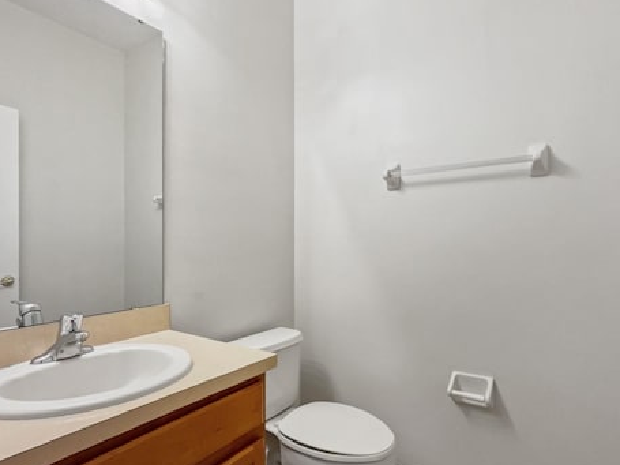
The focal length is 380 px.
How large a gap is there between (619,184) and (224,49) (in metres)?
1.62

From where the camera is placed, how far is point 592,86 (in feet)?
3.97

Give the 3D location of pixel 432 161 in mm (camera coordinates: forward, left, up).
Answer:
(1575, -535, 311)

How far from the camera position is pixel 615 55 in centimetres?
117

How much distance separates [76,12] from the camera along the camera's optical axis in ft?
3.93

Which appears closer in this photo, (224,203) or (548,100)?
(548,100)

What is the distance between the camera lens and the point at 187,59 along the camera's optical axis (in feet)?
4.90

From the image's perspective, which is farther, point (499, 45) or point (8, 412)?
point (499, 45)

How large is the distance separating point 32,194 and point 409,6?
161 cm

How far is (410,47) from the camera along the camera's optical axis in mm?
1613

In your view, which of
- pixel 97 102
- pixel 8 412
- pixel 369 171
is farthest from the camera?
pixel 369 171

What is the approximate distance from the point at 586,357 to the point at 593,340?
2.7 inches

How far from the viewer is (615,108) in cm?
117

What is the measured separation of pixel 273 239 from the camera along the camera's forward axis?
1.92 metres

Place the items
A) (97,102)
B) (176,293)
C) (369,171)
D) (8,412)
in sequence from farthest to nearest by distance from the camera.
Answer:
(369,171) > (176,293) > (97,102) > (8,412)

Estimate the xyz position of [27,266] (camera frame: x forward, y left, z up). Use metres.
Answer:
(1.12, 0.78, -0.09)

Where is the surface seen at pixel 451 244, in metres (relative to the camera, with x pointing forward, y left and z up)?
(1.54, -0.60, -0.05)

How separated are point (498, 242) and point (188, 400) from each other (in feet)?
3.90

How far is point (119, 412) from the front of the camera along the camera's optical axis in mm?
750

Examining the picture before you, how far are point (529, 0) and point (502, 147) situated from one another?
1.84 ft

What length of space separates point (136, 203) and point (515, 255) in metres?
1.40

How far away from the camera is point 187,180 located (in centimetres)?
152

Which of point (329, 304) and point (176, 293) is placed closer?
point (176, 293)
